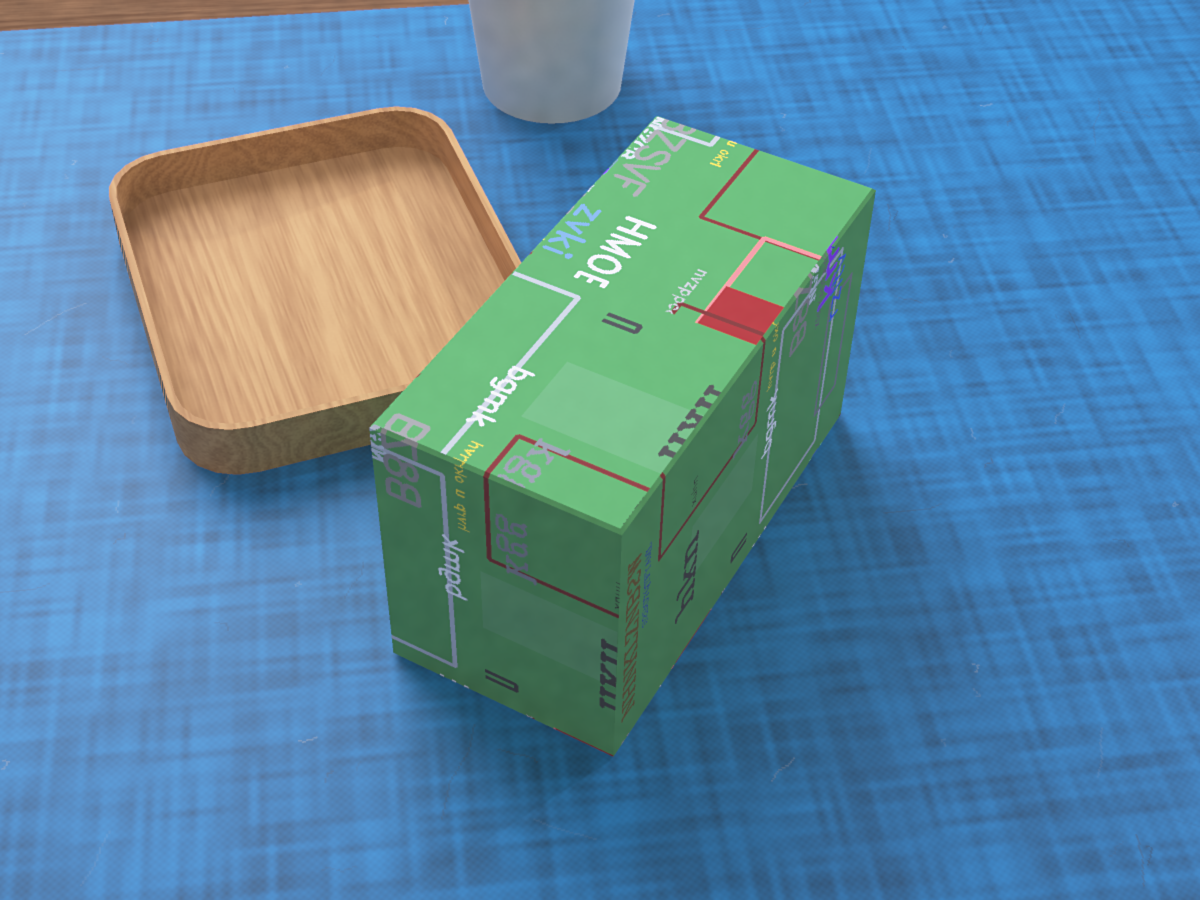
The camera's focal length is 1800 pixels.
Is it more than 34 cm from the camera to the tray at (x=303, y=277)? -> yes
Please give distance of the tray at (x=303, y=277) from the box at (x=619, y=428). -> about 17.8 cm
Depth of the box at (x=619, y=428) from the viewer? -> about 37.5 cm
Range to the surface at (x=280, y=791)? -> about 40.3 cm
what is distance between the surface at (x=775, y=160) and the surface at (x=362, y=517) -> about 13.8 cm
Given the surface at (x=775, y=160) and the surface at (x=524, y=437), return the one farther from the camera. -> the surface at (x=775, y=160)
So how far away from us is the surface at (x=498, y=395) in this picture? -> about 38.1 cm
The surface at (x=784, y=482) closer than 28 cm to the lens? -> no
